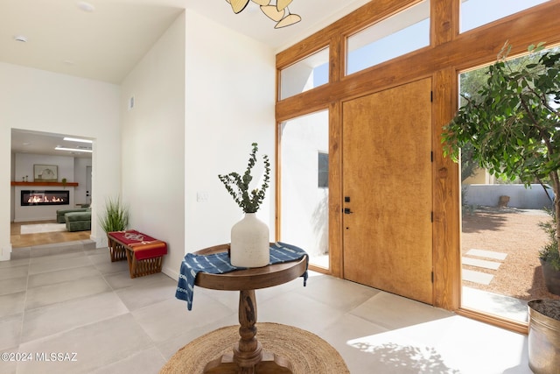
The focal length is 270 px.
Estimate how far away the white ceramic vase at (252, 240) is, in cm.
159.7
